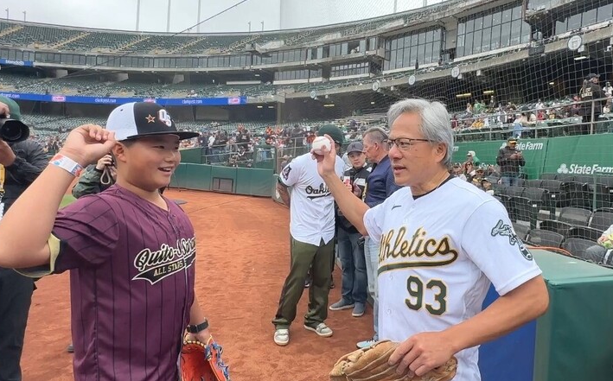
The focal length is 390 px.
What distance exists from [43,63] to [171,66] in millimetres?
14847

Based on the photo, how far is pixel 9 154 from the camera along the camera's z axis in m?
2.33

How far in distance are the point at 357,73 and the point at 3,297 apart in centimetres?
3966

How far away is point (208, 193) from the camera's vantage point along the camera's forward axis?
17638mm

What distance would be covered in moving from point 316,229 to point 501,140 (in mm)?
9699

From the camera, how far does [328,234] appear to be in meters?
4.22

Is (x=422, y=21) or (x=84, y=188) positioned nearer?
(x=84, y=188)

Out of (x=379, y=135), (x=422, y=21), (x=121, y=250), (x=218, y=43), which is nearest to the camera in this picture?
(x=121, y=250)

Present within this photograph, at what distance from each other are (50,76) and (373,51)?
40.2m

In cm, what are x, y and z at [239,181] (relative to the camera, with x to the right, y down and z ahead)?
(-303, -38, 1750)

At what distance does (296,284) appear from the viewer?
4058 mm

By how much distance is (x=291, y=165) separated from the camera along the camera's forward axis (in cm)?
415

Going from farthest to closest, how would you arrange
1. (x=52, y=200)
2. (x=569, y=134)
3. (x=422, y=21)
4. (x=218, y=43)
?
1. (x=218, y=43)
2. (x=422, y=21)
3. (x=569, y=134)
4. (x=52, y=200)

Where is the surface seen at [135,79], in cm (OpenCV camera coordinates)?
(-2252, -1452, 5121)

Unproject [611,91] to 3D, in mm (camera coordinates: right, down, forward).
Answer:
(9760, -3177, 13025)

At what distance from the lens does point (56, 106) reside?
46178 millimetres

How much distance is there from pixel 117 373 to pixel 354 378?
0.87m

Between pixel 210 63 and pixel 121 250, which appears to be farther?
pixel 210 63

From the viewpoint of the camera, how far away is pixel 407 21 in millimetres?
33005

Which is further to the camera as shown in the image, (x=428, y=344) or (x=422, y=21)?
(x=422, y=21)

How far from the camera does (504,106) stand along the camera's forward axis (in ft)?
63.3

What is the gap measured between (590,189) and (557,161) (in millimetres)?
1431

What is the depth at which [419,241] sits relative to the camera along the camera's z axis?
1.49 metres
